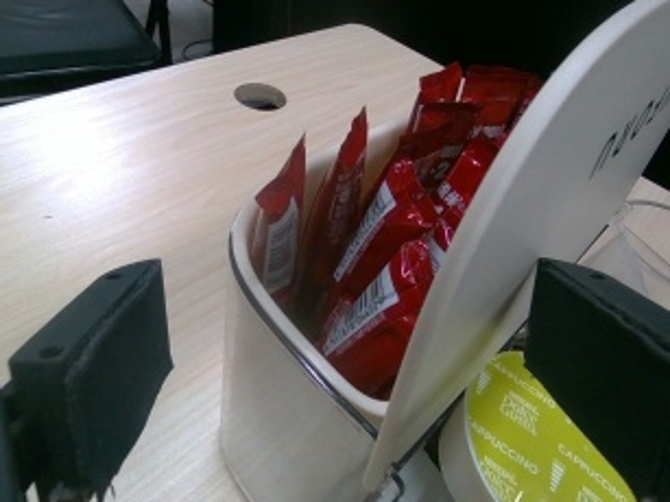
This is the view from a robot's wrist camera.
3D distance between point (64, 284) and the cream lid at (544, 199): 10.1 inches
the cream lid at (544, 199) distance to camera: 3.3 inches
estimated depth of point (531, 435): 5.1 inches
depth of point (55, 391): 2.3 inches
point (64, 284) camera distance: 10.1 inches
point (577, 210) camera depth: 3.8 inches
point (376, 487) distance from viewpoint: 4.1 inches
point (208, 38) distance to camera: 64.4 inches
